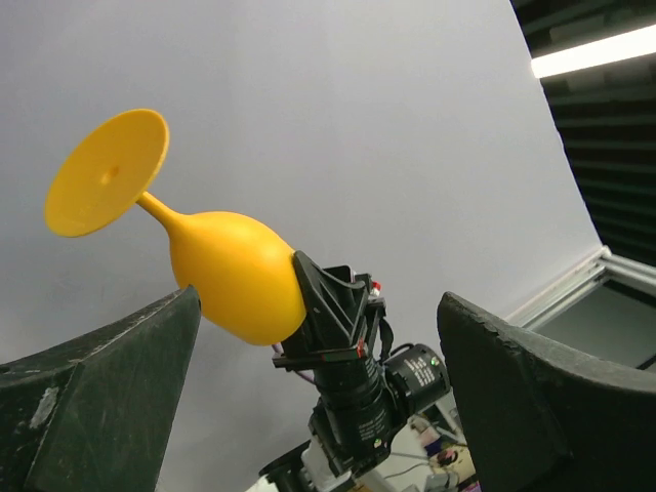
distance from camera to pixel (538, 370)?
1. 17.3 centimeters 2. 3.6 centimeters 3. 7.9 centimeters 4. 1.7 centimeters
3.
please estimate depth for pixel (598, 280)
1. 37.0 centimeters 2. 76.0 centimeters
2.
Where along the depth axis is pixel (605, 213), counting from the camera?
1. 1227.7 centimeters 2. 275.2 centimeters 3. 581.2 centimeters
2.
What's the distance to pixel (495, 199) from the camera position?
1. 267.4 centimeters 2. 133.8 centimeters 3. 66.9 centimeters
3.
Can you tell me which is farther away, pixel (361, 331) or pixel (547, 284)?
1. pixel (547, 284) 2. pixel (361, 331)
1.
